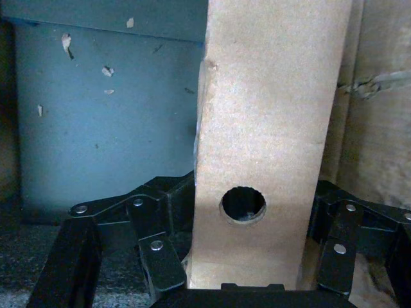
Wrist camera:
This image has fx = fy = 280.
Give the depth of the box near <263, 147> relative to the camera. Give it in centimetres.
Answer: 11.7 centimetres or so.
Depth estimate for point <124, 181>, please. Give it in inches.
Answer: I'd say 11.1 inches.
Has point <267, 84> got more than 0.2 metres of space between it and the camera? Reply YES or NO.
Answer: NO
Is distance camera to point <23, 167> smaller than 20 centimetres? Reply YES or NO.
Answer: NO
